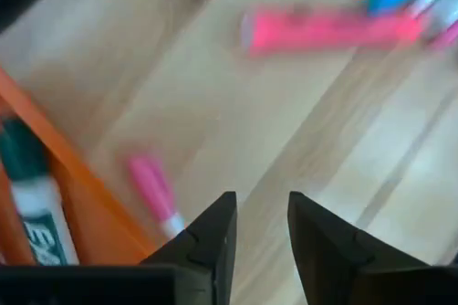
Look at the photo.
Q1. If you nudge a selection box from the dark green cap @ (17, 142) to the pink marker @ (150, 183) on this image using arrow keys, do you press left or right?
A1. right

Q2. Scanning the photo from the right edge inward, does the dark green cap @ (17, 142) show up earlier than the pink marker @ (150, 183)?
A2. no

